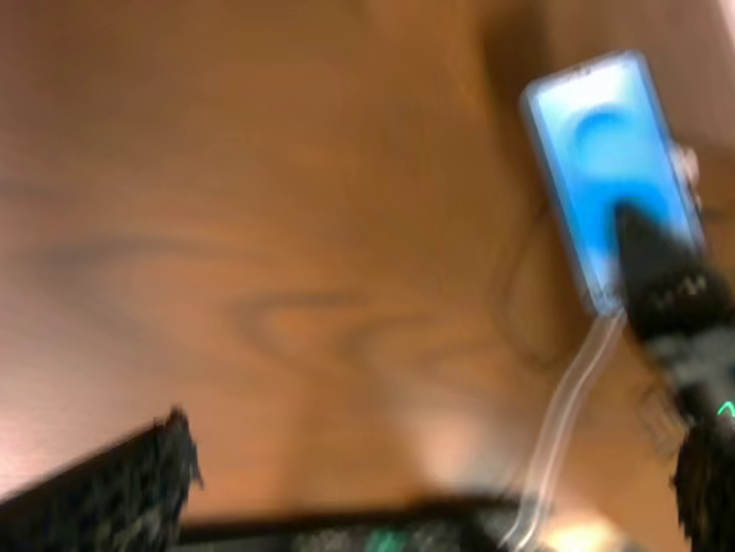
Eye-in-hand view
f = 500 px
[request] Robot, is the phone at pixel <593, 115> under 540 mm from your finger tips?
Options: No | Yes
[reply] Yes
